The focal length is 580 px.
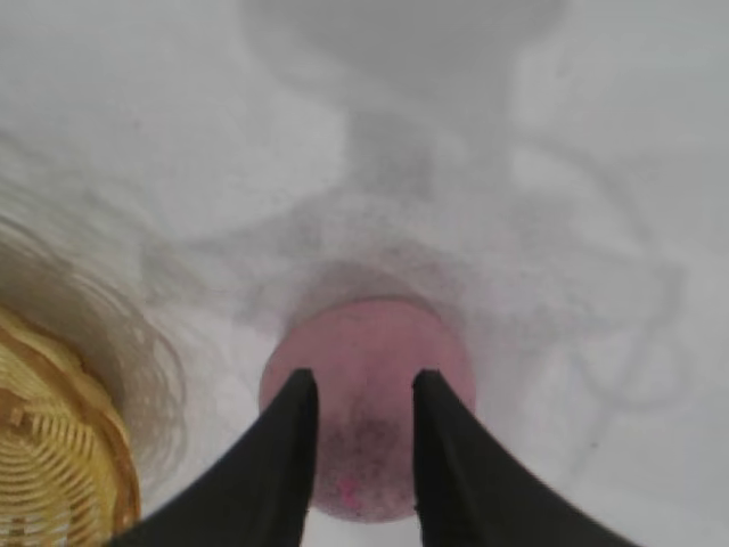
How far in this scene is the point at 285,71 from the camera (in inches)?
5.90

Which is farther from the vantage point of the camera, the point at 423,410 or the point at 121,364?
the point at 121,364

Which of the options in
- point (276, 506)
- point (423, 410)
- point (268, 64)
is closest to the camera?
point (276, 506)

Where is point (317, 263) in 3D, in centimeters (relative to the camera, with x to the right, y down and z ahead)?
(-1.5, 0.1, 17.0)

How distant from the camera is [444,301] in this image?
0.172m

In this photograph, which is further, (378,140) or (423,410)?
(378,140)

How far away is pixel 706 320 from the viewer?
0.169m

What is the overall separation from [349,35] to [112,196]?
0.080 meters

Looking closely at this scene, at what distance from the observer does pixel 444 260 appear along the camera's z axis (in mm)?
167

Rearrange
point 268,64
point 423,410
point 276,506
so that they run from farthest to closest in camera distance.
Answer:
point 268,64 > point 423,410 > point 276,506

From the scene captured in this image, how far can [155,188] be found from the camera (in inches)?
6.46

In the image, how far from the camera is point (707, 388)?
0.178 meters

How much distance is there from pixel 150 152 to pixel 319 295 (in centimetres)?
6.2

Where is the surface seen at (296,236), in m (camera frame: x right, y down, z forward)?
(-0.021, -0.007, 0.167)

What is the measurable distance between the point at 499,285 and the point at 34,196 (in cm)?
13.4

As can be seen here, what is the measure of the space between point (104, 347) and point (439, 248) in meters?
0.109

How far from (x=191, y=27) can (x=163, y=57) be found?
0.011 meters

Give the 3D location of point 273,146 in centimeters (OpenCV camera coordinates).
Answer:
(-2.5, -3.1, 15.7)

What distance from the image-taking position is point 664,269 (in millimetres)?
164

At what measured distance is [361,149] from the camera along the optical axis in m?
0.156

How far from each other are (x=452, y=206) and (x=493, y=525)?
4.05 inches

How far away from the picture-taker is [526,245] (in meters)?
0.163

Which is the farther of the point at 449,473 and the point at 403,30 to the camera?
the point at 403,30
